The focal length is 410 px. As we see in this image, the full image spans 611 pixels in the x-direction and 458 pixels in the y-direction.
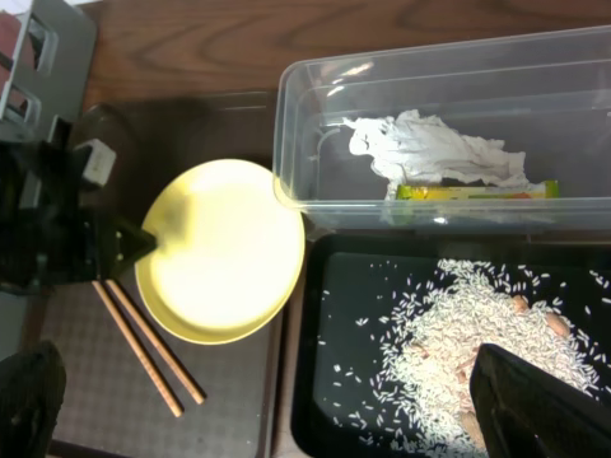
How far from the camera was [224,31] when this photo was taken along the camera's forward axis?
50.2cm

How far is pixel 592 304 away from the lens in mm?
358

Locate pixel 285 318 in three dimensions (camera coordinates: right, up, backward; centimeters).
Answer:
(-2.0, -8.6, -39.7)

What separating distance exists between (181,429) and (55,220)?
0.744ft

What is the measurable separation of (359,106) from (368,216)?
12.3 cm

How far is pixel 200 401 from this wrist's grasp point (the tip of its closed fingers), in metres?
0.332

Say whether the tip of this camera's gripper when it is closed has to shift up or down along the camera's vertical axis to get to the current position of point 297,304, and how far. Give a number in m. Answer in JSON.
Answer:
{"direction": "down", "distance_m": 0.038}

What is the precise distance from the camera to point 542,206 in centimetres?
31.0

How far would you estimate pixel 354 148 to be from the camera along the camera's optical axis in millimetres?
421

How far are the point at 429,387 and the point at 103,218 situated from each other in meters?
0.311

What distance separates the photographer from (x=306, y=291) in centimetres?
39.5

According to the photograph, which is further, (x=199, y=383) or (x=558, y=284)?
(x=199, y=383)

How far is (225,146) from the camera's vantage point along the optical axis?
45.8 centimetres

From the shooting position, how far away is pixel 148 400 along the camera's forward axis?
398 mm

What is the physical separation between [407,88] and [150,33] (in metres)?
0.350

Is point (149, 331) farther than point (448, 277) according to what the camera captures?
Yes

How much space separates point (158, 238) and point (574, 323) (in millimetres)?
394

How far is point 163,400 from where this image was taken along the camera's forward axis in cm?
39.5

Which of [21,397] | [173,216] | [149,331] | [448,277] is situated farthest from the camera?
[173,216]

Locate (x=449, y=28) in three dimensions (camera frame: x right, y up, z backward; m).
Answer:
(0.149, 0.209, -0.446)

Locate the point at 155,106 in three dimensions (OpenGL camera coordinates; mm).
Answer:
(-184, 151, -490)

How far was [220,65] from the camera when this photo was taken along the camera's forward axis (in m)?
0.489

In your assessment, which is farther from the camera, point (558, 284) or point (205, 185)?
point (205, 185)

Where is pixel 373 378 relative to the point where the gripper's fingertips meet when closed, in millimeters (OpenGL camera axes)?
(69, -97, -277)

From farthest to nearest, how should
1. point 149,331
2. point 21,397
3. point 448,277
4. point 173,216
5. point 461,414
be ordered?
point 173,216, point 149,331, point 448,277, point 461,414, point 21,397

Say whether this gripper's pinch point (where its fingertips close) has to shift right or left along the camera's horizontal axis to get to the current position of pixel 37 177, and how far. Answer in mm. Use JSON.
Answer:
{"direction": "left", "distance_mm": 194}

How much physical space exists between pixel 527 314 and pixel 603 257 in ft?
0.246
